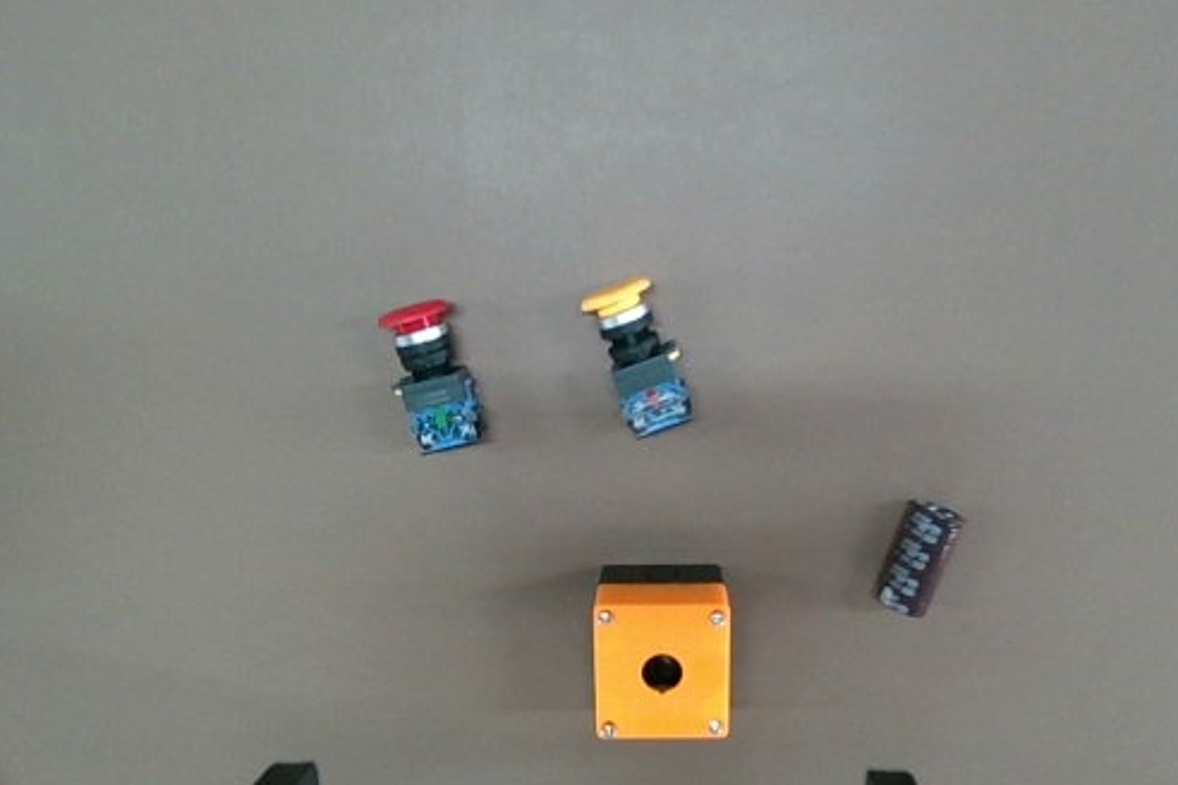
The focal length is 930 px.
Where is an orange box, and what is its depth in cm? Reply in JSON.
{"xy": [659, 613], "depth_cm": 48.4}
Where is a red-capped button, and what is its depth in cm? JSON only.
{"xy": [424, 314], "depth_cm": 47.7}
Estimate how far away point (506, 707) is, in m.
0.564
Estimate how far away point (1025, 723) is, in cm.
56.8
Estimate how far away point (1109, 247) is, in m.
0.499
